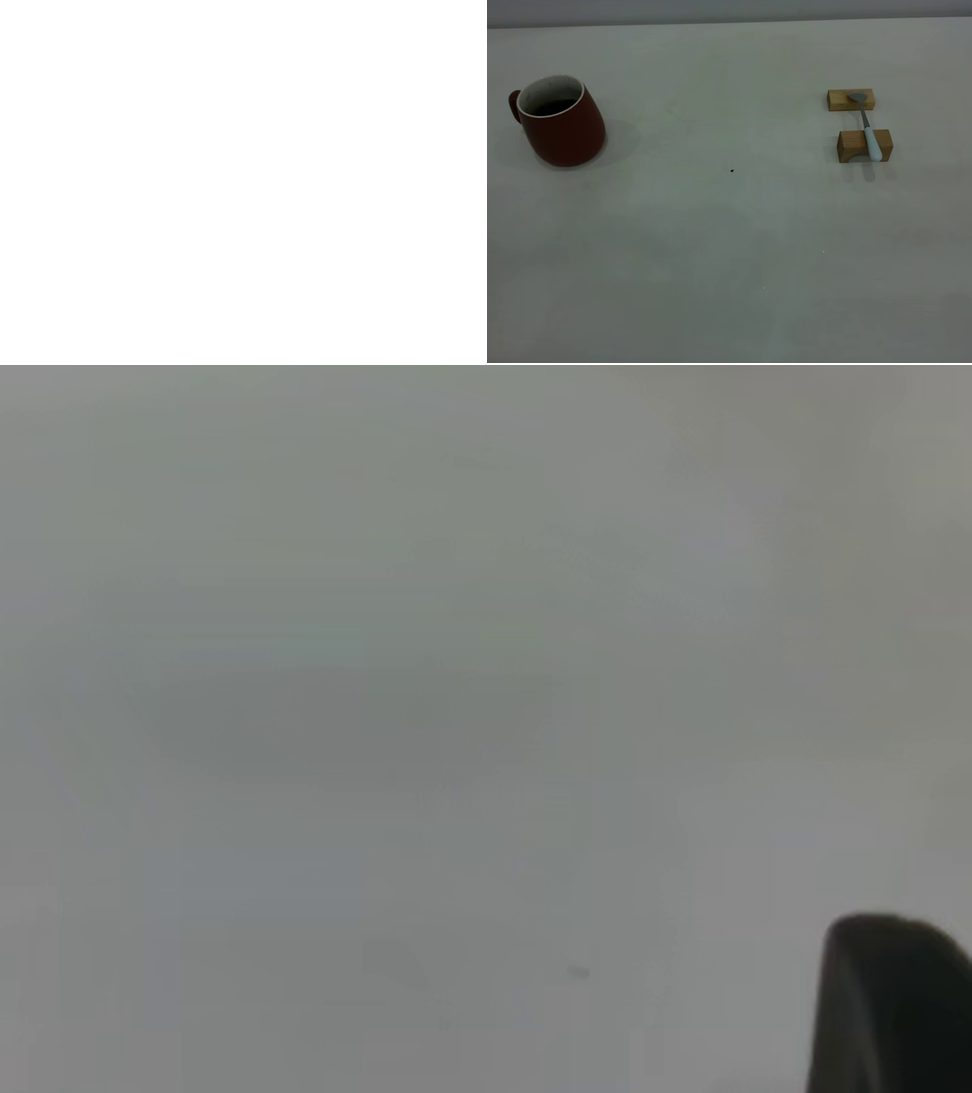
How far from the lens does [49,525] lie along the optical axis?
53.2cm

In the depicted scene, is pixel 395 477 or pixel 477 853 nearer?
pixel 477 853

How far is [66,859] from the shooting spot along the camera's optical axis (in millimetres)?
490

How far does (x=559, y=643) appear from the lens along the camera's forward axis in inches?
20.63

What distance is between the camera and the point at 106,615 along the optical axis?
521 mm

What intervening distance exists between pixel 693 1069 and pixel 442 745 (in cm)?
11.4

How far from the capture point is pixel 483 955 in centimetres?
48.6

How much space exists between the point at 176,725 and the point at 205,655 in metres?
0.024

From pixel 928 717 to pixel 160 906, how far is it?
23.0cm

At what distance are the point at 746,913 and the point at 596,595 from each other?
10.6cm

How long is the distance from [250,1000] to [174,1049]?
0.079 ft

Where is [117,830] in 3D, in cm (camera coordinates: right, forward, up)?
(-10.6, 49.5, -2.9)

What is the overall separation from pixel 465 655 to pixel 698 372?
12.8cm

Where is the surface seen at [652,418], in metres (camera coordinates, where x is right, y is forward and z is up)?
(0.054, 0.557, 0.100)

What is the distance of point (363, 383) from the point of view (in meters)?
0.557

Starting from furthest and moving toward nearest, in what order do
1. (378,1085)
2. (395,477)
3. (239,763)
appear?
(395,477) → (239,763) → (378,1085)

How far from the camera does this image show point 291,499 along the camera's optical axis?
53.9 centimetres

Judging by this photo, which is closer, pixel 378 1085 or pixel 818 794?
pixel 378 1085

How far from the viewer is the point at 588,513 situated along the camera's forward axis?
0.542 m

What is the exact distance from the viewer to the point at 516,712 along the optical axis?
0.515m

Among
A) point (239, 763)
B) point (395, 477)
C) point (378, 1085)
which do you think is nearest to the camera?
point (378, 1085)

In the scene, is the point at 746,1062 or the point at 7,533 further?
the point at 7,533

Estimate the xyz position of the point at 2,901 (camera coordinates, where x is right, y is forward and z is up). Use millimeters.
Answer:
(-136, 485, -49)
